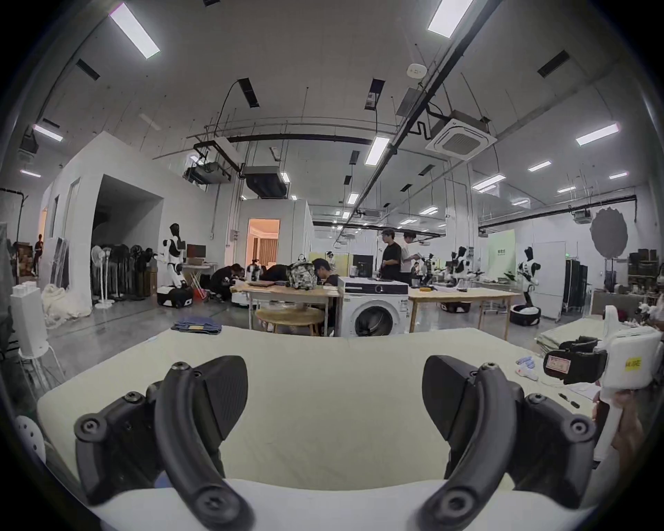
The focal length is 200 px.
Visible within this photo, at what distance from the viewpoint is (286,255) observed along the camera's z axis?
21.152ft

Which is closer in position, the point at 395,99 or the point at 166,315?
the point at 166,315

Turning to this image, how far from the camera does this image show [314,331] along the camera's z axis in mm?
1900

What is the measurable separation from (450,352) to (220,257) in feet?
20.634

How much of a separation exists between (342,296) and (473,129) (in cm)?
338.7

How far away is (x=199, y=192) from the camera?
192.86 inches

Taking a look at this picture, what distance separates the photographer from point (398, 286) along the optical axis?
167.2cm

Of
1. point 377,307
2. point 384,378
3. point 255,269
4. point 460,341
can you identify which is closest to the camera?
point 384,378

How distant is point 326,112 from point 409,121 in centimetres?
276.5

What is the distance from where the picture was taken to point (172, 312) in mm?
2623

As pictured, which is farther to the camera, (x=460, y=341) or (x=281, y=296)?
(x=281, y=296)

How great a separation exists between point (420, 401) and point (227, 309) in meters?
3.749

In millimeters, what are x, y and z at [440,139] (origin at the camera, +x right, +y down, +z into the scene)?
(1936, -2270, 2697)

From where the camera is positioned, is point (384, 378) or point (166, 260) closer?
point (384, 378)

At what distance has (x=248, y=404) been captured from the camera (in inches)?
18.15

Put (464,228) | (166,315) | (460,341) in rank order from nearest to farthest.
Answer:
(460,341)
(166,315)
(464,228)

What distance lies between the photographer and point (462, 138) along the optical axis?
246.3cm

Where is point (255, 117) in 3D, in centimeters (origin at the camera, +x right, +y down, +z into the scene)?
(-229.5, -445.3, 447.2)

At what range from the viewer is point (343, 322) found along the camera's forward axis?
5.419 feet

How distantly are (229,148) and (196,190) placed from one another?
87.96 inches

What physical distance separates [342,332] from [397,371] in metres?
0.965

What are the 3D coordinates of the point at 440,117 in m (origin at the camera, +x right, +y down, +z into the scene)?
(1.769, -2.452, 2.304)

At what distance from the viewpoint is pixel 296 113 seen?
443.8 cm
